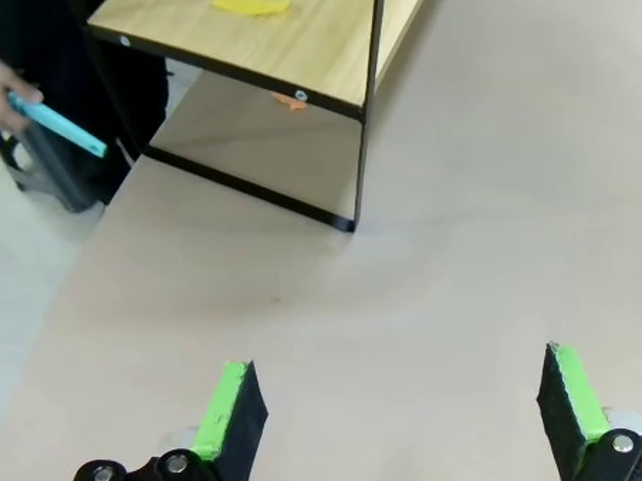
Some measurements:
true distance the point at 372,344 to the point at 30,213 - 134.2 centimetres
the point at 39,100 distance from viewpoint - 59.6 centimetres
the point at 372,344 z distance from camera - 37.9 centimetres
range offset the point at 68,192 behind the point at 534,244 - 85.1 centimetres
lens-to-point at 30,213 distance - 136.2 centimetres
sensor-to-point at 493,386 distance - 36.4 centimetres
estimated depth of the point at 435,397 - 36.2 centimetres
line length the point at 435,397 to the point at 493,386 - 4.6 centimetres
